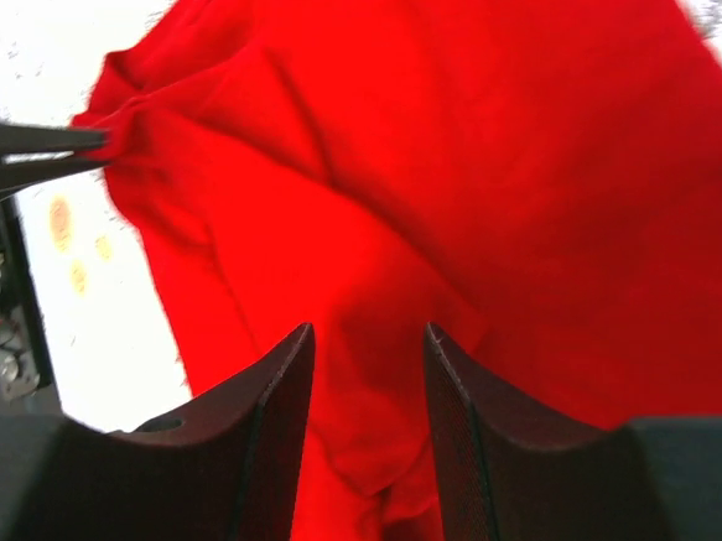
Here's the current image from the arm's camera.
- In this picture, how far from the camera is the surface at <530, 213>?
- About 5.4 inches.
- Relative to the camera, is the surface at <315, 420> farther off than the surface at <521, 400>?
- Yes.
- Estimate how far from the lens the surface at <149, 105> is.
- Looks like 6.4 inches.
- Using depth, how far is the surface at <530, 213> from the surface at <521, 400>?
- roughly 2.7 inches
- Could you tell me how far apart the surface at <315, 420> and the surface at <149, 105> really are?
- roughly 4.9 inches
